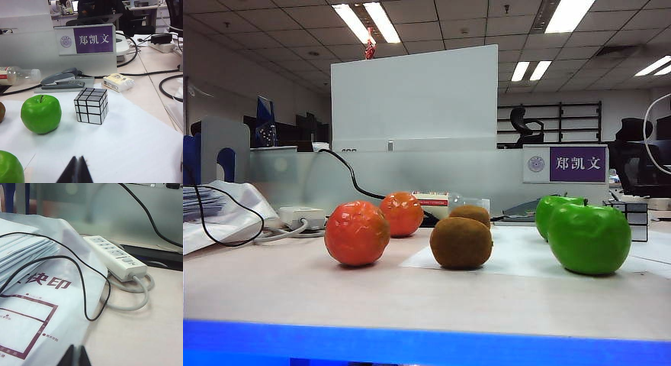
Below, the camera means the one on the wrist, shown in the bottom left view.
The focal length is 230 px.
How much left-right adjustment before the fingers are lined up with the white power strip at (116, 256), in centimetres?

4.2 right

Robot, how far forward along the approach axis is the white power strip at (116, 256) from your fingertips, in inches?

14.0

